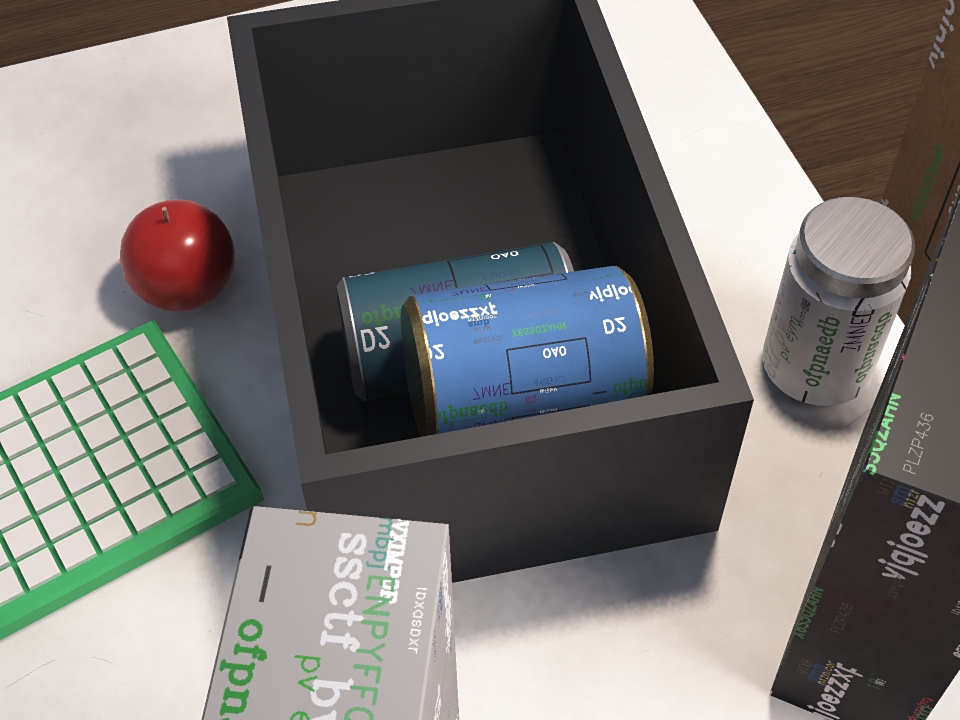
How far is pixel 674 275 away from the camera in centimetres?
66.1

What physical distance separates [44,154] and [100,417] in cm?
21.8

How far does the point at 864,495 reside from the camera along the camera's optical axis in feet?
1.65

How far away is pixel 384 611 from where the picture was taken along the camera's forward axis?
39.0cm

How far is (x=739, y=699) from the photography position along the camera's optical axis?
2.160 feet

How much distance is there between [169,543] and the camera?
2.296 feet

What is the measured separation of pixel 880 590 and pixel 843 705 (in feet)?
0.36

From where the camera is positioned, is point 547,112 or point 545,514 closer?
point 545,514

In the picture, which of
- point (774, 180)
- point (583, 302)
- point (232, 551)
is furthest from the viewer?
point (774, 180)

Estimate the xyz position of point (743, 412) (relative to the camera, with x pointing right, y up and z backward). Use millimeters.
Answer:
(117, -23, -620)

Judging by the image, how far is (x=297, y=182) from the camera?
84.7 centimetres

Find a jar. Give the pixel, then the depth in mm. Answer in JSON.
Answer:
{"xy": [837, 300], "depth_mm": 679}

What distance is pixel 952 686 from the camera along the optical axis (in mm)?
661

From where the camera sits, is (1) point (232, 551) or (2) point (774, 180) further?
(2) point (774, 180)

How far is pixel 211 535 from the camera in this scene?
2.333 ft

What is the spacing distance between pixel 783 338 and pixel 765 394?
0.04 meters

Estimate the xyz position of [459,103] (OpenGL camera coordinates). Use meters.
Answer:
(-0.012, 0.153, -0.833)

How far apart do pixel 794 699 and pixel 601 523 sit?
121 mm
